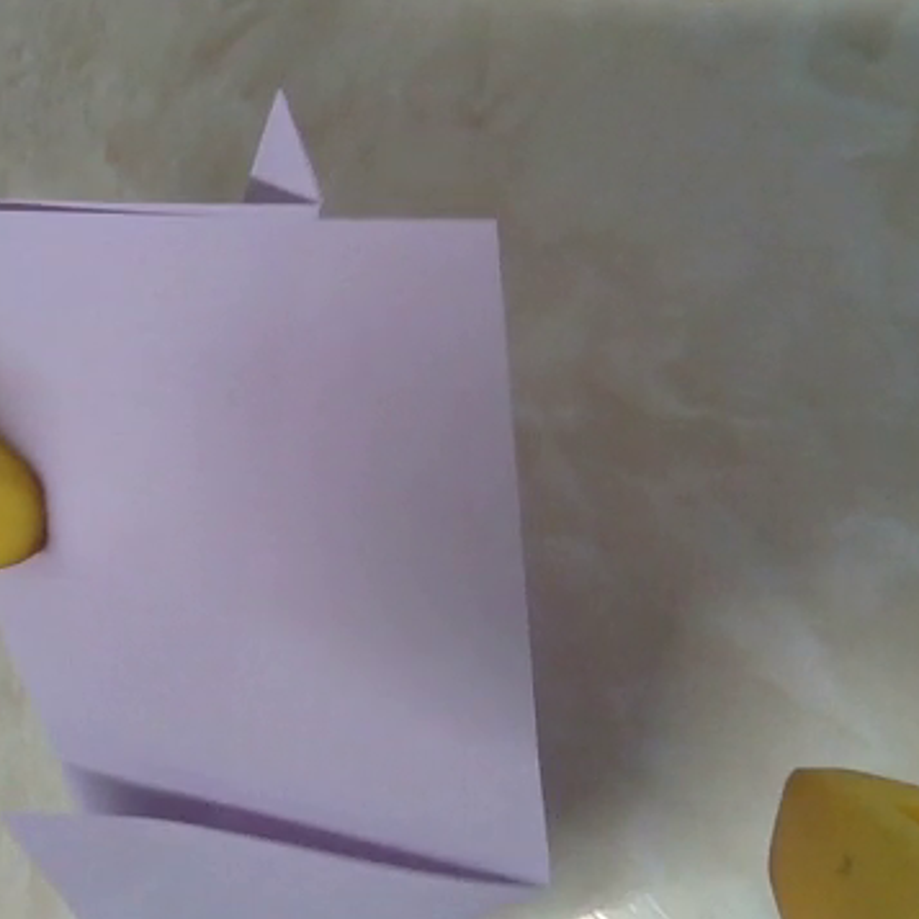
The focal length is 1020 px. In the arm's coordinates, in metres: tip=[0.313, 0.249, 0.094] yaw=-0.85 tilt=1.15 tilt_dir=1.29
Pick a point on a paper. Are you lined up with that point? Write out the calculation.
Paper: pixel (269, 629)
Going straight down, the gripper lands at: (780, 844)
Gap right in the image ≈ -0.032 m
Gap up in the image ≈ 0.027 m
Image right, in the arm's axes = (cos(yaw), sin(yaw)) = (cos(-0.85), sin(-0.85)) = (0.660, -0.751)
Image up, in the arm's axes = (-sin(yaw), cos(yaw)) = (0.751, 0.660)
Move = gap right × image right + gap up × image up = -0.032 × (0.660, -0.751) + 0.027 × (0.751, 0.660) = (-0.001, 0.042) m
Goal = tip + move = (0.313, 0.249) + (-0.001, 0.042) = (0.312, 0.291) m
Length of the move = √((-0.001)² + 0.042²) = 0.042 m
Lined up (within 0.02 m)? 0.042 ≥ 0.02, so no
